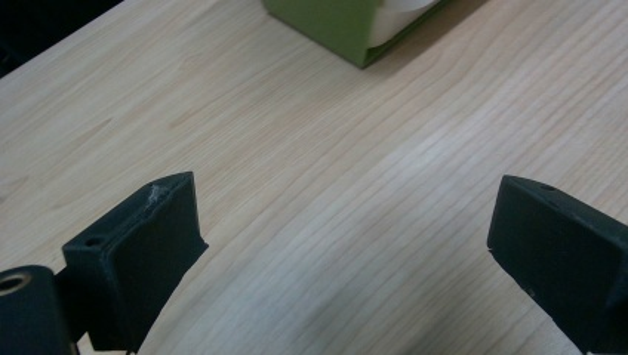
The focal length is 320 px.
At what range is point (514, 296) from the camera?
0.114m

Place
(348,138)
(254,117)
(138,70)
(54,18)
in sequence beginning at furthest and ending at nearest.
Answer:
(54,18)
(138,70)
(254,117)
(348,138)

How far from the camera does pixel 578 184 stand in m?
0.126

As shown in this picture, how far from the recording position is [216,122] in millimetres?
206

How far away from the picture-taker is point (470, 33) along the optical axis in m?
0.184

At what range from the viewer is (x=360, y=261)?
13.5cm

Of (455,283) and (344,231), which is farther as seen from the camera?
(344,231)

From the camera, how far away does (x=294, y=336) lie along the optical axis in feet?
0.418

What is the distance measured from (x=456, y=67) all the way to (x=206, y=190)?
0.153m

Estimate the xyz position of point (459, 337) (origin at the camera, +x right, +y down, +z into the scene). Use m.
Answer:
(0.051, 0.056, 0.112)

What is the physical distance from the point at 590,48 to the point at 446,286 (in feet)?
0.459

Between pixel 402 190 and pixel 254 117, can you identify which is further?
pixel 254 117

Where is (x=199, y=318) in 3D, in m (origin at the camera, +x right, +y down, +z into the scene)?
(-0.051, 0.063, 0.143)

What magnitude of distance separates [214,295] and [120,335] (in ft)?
0.281

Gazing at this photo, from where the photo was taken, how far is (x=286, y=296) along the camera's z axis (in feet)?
0.448

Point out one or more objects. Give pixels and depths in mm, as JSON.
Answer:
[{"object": "green box", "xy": [332, 25], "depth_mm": 183}]

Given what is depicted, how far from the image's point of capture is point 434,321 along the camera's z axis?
117 millimetres

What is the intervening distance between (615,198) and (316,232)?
0.384 feet
